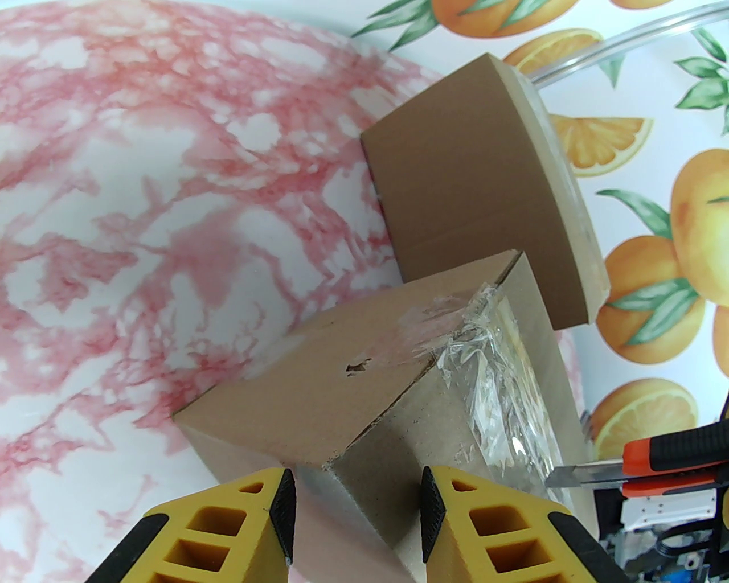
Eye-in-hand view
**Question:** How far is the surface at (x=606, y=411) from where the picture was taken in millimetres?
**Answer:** 691

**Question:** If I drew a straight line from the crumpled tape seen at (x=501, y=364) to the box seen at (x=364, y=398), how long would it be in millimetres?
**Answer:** 49

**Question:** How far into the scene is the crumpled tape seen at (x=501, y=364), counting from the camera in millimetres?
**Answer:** 120

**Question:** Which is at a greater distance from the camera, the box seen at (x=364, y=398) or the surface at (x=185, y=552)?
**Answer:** box seen at (x=364, y=398)

